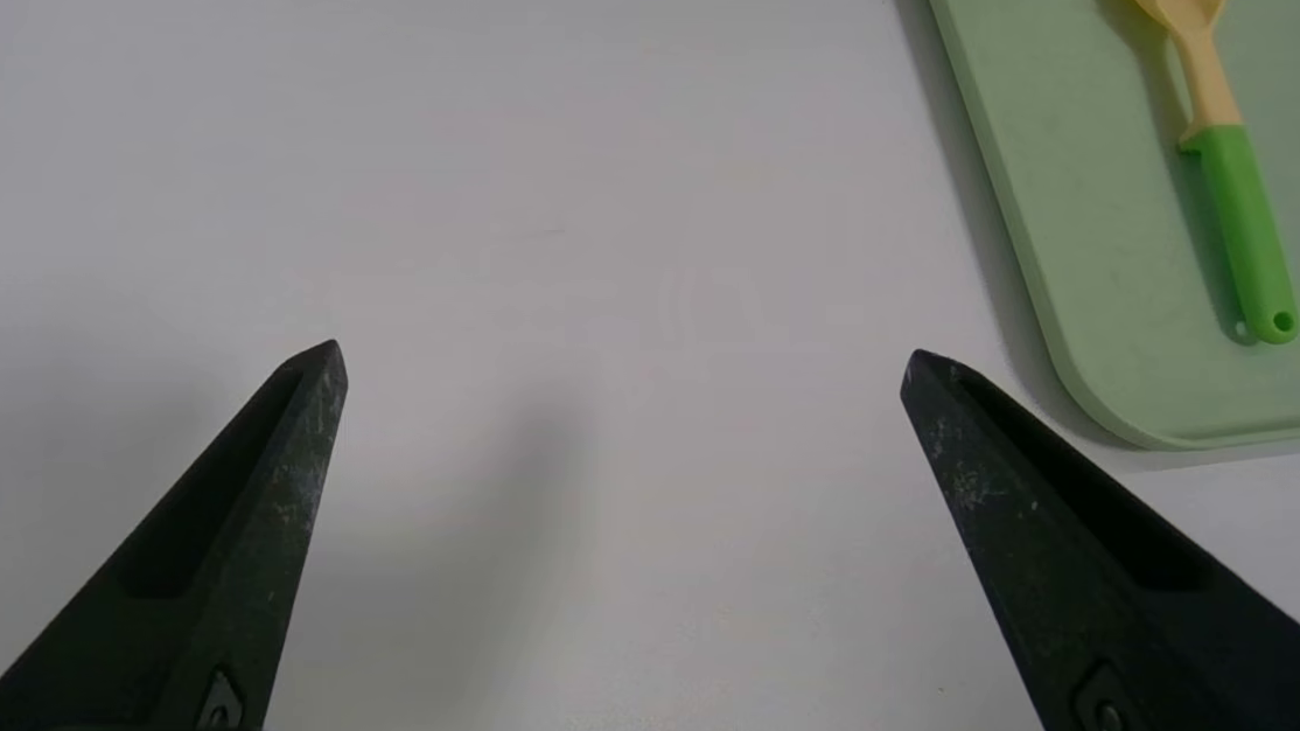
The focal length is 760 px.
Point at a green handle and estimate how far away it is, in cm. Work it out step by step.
Pixel: (1246, 221)
Edges: (1210, 127), (1287, 341)
Size in the image = √((1287 - 1210)² + (341 - 127)²) = 227 px
True size ≈ 7.6 cm
Distance from the camera = focal length · true size / size in the image = 760 · 7.6 / 227 = 25.4 cm
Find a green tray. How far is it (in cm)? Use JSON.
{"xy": [1060, 54], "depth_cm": 27.1}
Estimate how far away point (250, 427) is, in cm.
9.7
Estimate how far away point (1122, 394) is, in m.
0.230
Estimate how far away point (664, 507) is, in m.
0.211
